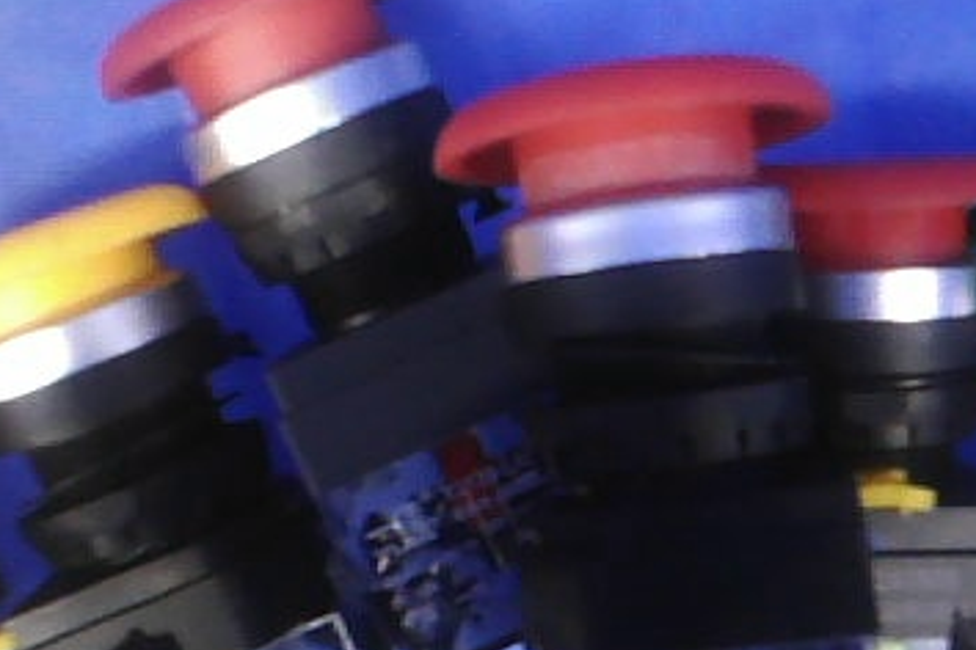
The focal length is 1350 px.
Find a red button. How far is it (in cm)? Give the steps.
Pixel: (671, 122)
Edge pixels: (435, 158), (828, 100)
Apparent size = sqrt((828 - 435)**2 + (158 - 100)**2) = 397 px
Actual size ~ 3.7 cm
Distance from the camera = focal length * actual size / apparent size = 1350 * 3.7 / 397 = 12.6 cm
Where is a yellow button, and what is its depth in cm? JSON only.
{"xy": [42, 274], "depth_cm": 14.0}
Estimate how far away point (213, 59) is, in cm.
14.1
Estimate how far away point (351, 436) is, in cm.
14.7
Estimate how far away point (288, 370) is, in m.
0.146
